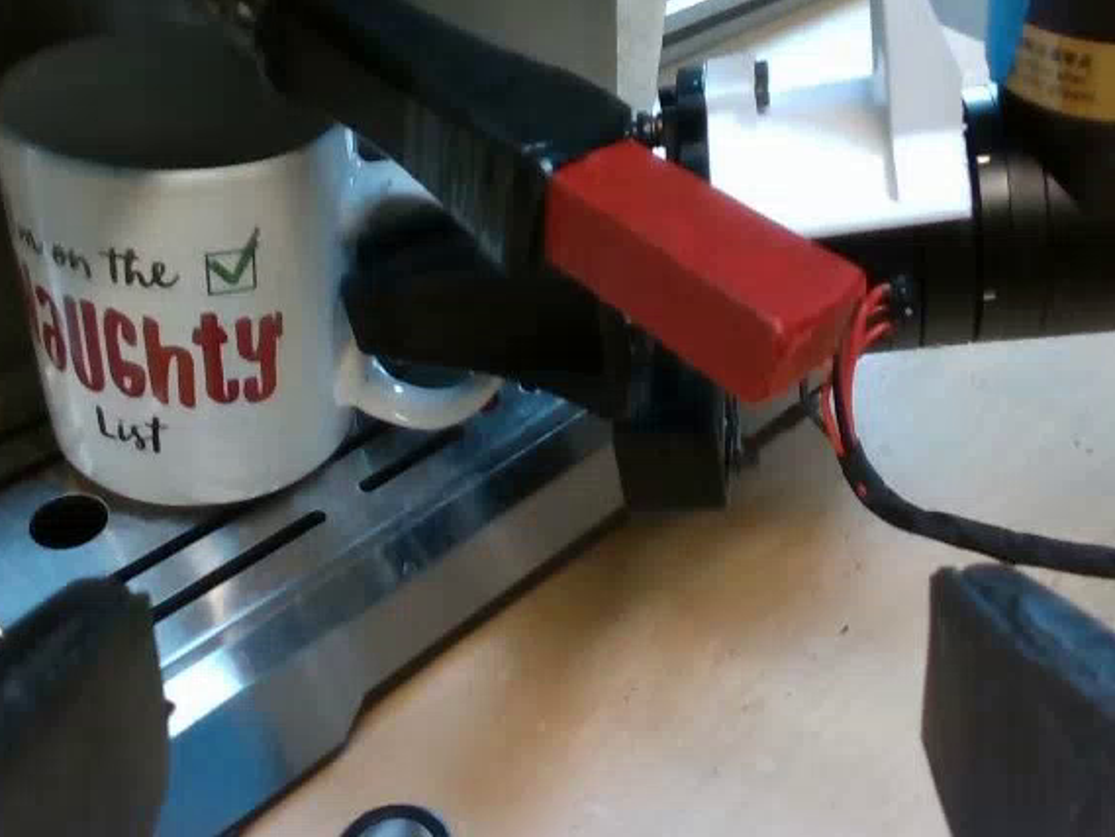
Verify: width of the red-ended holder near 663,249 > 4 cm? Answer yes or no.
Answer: No.
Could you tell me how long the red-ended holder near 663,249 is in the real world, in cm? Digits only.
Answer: 4.9
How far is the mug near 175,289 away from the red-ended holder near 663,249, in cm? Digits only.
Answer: 13.6
